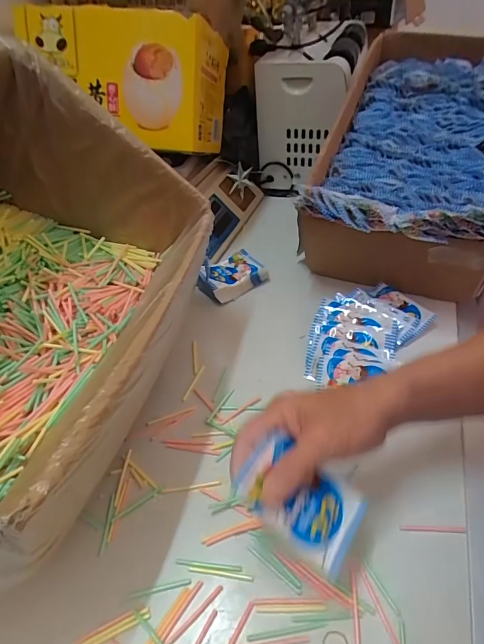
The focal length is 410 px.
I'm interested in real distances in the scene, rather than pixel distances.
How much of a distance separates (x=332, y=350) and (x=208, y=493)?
0.233 metres

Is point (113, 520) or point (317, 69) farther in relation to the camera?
point (317, 69)

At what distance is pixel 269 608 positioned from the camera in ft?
1.157

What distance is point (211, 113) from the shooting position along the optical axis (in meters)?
0.691

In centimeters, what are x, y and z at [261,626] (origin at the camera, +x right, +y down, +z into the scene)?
(1.6, 25.7, 34.4)

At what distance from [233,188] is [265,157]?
128 mm

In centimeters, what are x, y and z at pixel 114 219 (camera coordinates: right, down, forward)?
(-16.9, -13.7, 54.3)

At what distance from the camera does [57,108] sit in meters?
0.451

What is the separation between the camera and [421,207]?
24.35 inches

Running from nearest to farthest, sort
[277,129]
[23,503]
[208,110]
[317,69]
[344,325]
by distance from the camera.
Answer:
[23,503] < [344,325] < [208,110] < [317,69] < [277,129]

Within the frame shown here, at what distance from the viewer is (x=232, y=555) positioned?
384mm

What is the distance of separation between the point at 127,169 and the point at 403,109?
1.775ft

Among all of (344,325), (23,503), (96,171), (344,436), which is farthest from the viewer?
(344,325)

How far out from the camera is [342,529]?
32.6 centimetres

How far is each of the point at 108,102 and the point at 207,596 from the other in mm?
645

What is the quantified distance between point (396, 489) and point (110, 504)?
0.310 metres

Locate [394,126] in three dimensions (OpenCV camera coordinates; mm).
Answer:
(267, -343, 716)

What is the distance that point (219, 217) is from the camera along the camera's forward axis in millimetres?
820

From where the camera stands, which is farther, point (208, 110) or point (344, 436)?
point (208, 110)

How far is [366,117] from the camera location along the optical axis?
0.738 m

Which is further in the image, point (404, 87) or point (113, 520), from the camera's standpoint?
point (404, 87)

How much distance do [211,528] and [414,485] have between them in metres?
0.229

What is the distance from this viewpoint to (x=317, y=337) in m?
0.551
